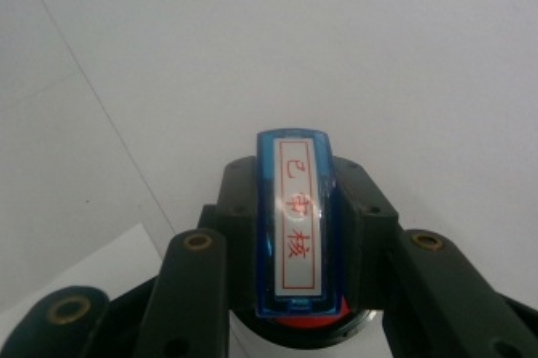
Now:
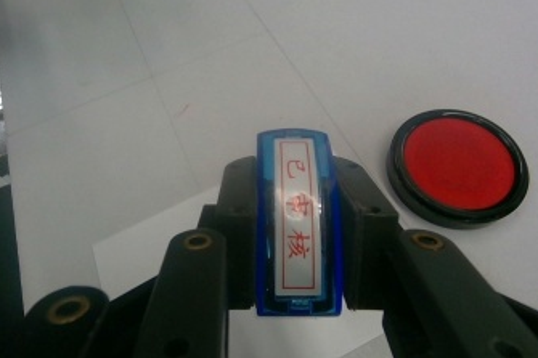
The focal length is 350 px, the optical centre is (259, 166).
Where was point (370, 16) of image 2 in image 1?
[212, 38]
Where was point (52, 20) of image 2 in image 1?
out of view
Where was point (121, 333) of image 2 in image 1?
on the gripper
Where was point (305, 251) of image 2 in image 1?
moved
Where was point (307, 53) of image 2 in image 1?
[129, 98]
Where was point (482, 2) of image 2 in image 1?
[347, 8]
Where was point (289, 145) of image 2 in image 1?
moved
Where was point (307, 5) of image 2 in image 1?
[134, 28]
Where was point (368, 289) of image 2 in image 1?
on the gripper
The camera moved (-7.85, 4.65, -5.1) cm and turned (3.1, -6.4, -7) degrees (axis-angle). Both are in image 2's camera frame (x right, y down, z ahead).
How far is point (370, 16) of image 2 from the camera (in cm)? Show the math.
Match in image 1: (212, 38)
Lens distortion: small
With the camera's turn undone = (212, 38) rotated by (-3.1, 6.4, 7) degrees = (266, 57)
Disparity in x = 266 − 370 = -104 px
Pixels from centre = 266 − 259 = 7 px
Depth = (focal length × move right − pixels from centre × move ahead) / disparity = (350 × (-7.85) − 7 × (-5.1)) / (-104) = (-2747.5 − (-35.7)) / (-104) = -2711.8 / (-104) = 26.1 cm
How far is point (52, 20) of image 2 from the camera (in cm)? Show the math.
Match in image 1: out of view, so can't triangulate
Depth ≈ 29.0 cm
